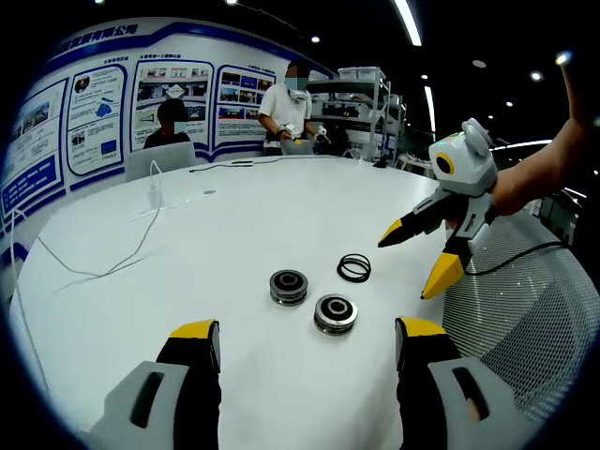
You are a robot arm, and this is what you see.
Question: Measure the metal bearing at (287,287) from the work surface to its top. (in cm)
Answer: 2.0 cm

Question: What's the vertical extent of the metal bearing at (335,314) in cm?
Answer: 2.1 cm

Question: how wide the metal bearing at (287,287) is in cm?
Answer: 3.9 cm

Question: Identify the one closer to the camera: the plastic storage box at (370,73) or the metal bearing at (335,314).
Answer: The metal bearing

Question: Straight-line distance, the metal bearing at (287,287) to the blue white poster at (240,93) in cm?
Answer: 267.0 cm

